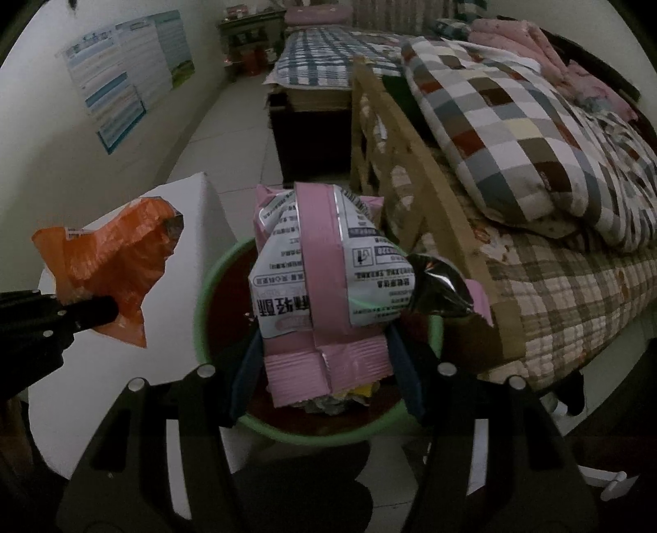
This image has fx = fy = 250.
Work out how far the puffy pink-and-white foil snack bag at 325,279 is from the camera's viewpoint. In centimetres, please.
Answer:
That's 9.8 centimetres.
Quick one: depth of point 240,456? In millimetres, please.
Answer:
190 millimetres from the camera.
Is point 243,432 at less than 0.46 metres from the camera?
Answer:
Yes.
